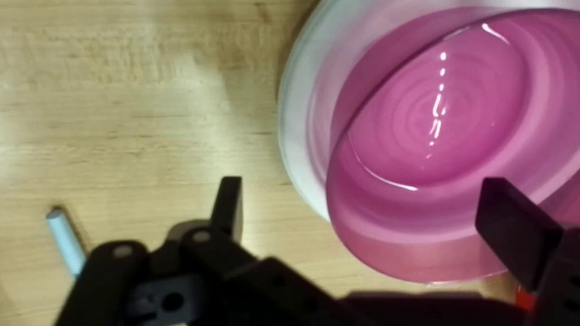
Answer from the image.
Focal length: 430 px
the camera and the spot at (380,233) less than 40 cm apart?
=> Yep.
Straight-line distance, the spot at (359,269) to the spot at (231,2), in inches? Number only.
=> 6.8
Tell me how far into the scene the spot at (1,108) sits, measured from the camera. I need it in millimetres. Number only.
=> 175
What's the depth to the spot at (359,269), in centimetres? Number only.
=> 26.2
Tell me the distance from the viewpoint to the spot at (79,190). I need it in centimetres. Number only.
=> 20.3
